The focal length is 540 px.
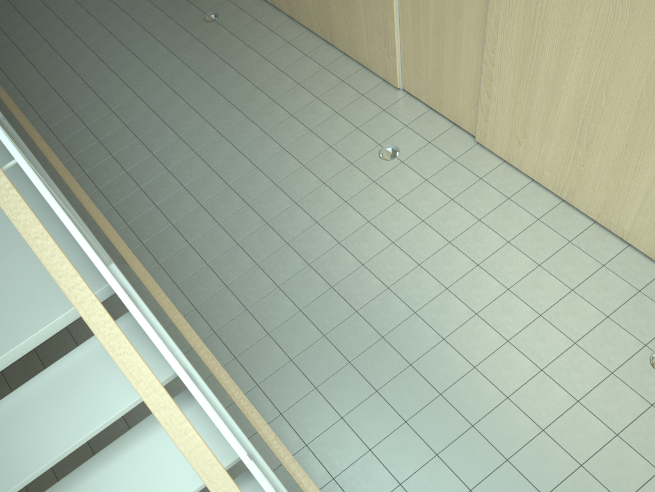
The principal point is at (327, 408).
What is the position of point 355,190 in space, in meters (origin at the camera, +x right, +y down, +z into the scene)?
(0.25, -1.93, 4.81)

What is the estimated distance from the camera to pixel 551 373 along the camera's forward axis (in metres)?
3.80

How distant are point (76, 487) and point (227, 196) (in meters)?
3.40

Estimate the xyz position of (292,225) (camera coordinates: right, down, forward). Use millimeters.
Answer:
(-305, -1606, 4758)

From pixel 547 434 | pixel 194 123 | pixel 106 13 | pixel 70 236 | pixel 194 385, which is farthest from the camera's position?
pixel 106 13

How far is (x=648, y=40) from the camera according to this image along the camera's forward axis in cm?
308

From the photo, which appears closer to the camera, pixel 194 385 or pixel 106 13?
pixel 194 385

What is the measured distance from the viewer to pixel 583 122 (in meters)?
3.77

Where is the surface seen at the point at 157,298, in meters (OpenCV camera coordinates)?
(-1.11, -0.72, 3.54)

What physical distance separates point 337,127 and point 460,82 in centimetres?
120

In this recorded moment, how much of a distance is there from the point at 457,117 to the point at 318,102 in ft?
4.64

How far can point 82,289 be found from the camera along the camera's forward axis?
1871mm

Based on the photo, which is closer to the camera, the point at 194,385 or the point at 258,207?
the point at 194,385

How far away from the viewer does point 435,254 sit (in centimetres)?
438

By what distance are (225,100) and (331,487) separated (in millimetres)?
4320

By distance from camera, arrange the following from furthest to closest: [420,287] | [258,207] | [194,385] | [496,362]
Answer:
[258,207]
[420,287]
[496,362]
[194,385]

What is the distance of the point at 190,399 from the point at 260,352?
163 centimetres

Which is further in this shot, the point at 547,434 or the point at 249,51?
the point at 249,51

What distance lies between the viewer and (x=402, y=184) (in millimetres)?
4744

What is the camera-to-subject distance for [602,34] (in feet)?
10.7

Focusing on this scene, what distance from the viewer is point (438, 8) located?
4.24 meters

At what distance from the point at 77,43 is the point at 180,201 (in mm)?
3251

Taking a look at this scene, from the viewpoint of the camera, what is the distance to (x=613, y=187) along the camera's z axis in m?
3.90
